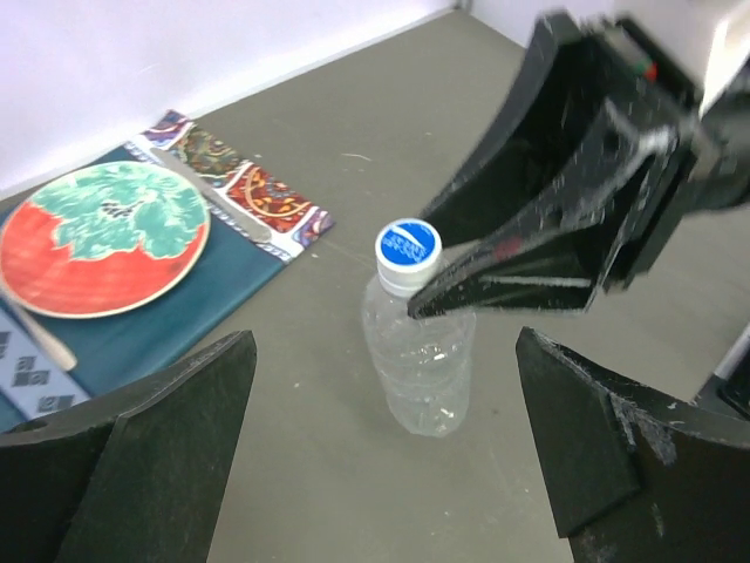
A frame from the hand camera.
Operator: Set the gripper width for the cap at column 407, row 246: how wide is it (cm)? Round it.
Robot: ~3 centimeters
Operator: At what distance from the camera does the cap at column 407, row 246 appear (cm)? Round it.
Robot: ~20 centimeters
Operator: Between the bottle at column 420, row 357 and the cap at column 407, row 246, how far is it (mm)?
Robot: ~76 millimeters
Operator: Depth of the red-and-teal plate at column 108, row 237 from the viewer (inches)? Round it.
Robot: ~21 inches
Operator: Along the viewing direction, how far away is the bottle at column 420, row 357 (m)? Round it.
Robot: ~0.25 meters
